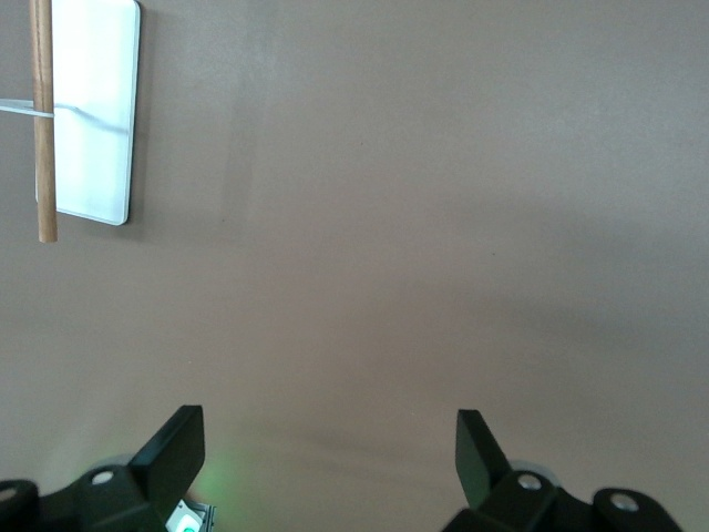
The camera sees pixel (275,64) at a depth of 44 centimeters.
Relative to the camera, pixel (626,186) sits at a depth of 45 centimeters.
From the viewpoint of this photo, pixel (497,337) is 51 centimeters away.
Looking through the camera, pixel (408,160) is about 46 centimeters away.
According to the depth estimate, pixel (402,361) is 53 centimeters from the camera.
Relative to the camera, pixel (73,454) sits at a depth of 62 centimeters.
